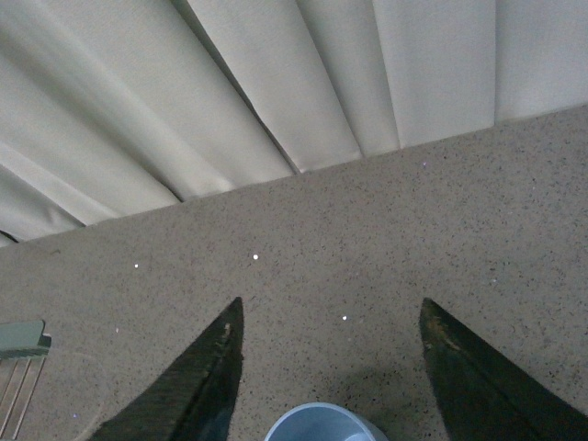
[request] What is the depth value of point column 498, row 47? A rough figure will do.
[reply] 33 centimetres
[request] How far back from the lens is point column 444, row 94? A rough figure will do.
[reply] 34 centimetres
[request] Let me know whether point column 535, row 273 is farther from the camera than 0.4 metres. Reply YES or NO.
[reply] NO
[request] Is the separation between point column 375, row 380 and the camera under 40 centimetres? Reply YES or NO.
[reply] YES
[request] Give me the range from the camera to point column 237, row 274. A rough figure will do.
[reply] 43 centimetres
